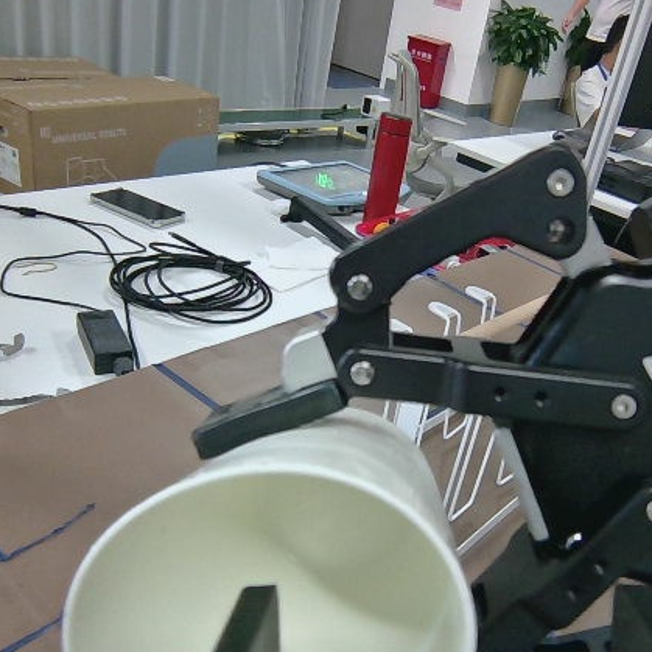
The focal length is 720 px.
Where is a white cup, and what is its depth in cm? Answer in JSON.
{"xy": [324, 511], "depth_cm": 18.8}
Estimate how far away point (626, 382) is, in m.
0.16
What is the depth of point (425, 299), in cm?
105.3
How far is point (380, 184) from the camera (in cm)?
139.5
